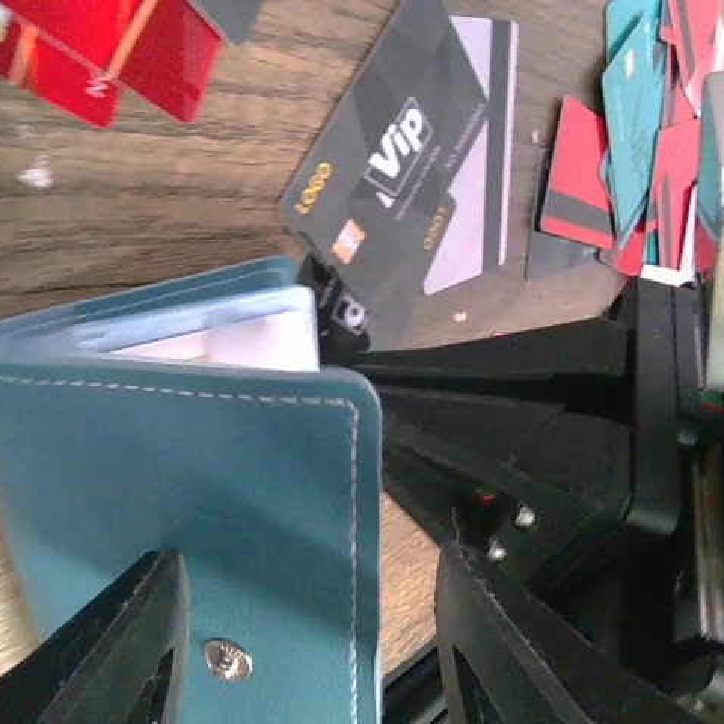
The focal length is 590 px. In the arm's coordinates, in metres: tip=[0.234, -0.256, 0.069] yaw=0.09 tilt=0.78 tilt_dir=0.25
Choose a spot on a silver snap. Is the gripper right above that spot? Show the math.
Silver snap: at (231, 664)
Spot straight below the gripper: (313, 582)
Offset right in the image ≈ -0.010 m
Offset up in the image ≈ -0.017 m
Image right, in the arm's axes = (cos(yaw), sin(yaw)) = (cos(0.09), sin(0.09)) = (0.996, 0.090)
Image up, in the arm's axes = (-sin(yaw), cos(yaw)) = (-0.090, 0.996)
Move = offset right × image right + offset up × image up = -0.010 × (0.996, 0.090) + (-0.017) × (-0.090, 0.996) = (-0.008, -0.018) m
New position = tip + move = (0.234, -0.256) + (-0.008, -0.018) = (0.226, -0.274) m
Distance to move = √((-0.008)² + (-0.018)²) = 0.01970 m
Lined up (within 0.02 m)? 0.01970 < 0.02, so yes
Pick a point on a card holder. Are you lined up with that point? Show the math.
Card holder: at (163, 426)
Spot straight below the gripper: (313, 582)
Offset right in the image ≈ -0.016 m
Offset up in the image ≈ 0.029 m
Image right, in the arm's axes = (cos(yaw), sin(yaw)) = (cos(0.09), sin(0.09)) = (0.996, 0.090)
Image up, in the arm's axes = (-sin(yaw), cos(yaw)) = (-0.090, 0.996)
Move = offset right × image right + offset up × image up = -0.016 × (0.996, 0.090) + 0.029 × (-0.090, 0.996) = (-0.019, 0.027) m
New position = tip + move = (0.234, -0.256) + (-0.019, 0.027) = (0.215, -0.229) m
Distance to move = √((-0.019)² + 0.027²) = 0.033 m
Lined up (within 0.02 m)? 0.033 ≥ 0.02, so no
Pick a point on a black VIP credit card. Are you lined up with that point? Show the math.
Black VIP credit card: at (395, 196)
Spot straight below the gripper: (313, 582)
Offset right in the image ≈ 0.094 m
Offset up in the image ≈ 0.055 m
Image right, in the arm's axes = (cos(yaw), sin(yaw)) = (cos(0.09), sin(0.09)) = (0.996, 0.090)
Image up, in the arm's axes = (-sin(yaw), cos(yaw)) = (-0.090, 0.996)
Move = offset right × image right + offset up × image up = 0.094 × (0.996, 0.090) + 0.055 × (-0.090, 0.996) = (0.089, 0.063) m
New position = tip + move = (0.234, -0.256) + (0.089, 0.063) = (0.323, -0.193) m
Distance to move = √(0.089² + 0.063²) = 0.109 m
Lined up (within 0.02 m)? 0.109 ≥ 0.02, so no
